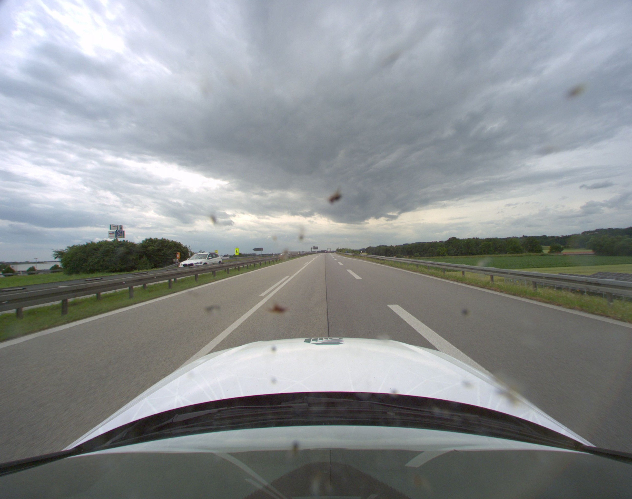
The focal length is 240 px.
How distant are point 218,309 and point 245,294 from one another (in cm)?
210

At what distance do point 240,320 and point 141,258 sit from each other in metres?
47.7

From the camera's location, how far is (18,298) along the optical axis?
4703mm

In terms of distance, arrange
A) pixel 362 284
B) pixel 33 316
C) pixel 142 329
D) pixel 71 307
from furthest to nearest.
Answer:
pixel 362 284
pixel 71 307
pixel 33 316
pixel 142 329

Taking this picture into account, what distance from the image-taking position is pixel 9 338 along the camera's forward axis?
4262mm

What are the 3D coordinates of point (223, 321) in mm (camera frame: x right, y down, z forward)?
(-2107, 1578, 5156)

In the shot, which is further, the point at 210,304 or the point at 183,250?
the point at 183,250

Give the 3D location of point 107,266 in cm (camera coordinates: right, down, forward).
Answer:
(-3357, 286, 3723)

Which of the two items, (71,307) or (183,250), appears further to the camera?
(183,250)

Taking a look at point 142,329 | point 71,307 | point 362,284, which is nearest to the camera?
point 142,329

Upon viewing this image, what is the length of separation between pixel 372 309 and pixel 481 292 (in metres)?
4.58

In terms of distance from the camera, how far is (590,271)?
76.1m

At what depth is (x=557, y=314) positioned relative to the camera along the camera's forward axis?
17.3 ft

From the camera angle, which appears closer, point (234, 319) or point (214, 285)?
point (234, 319)

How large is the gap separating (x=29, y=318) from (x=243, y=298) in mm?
4839

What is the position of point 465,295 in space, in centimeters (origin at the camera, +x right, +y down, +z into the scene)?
(463, 150, 755)

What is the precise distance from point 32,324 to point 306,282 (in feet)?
26.9

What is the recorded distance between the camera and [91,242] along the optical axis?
37.1 meters

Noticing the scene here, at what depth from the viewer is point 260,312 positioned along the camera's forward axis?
5854 millimetres

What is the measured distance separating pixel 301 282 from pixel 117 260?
135ft

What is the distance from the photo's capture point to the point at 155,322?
5.16 m

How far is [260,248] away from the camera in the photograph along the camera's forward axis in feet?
252

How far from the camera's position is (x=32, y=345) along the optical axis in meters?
3.94
